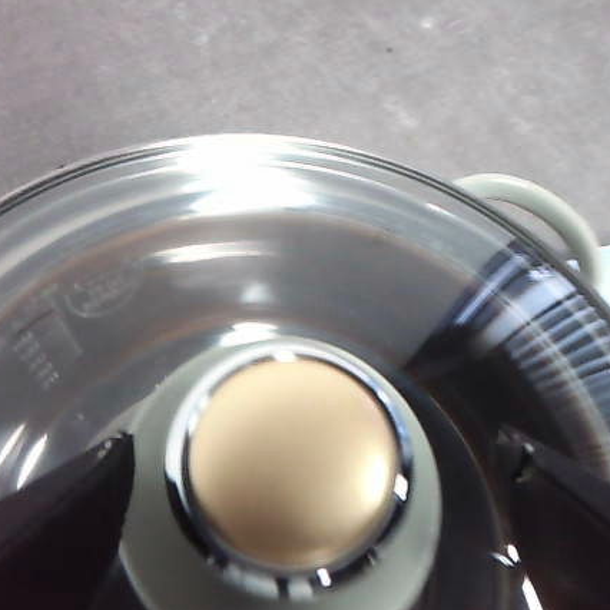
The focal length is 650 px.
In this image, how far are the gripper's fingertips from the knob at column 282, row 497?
0.018 meters.

